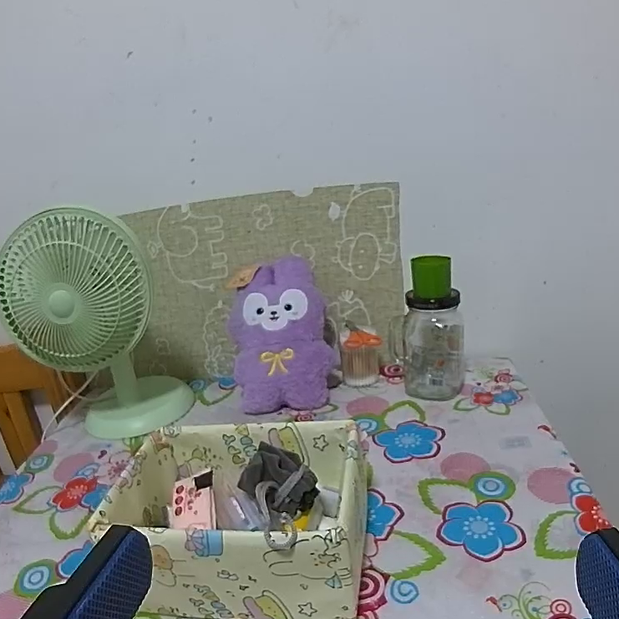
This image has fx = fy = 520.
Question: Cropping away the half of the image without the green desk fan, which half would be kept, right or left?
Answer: left

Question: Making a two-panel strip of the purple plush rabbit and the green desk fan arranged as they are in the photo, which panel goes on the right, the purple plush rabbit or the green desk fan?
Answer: the purple plush rabbit

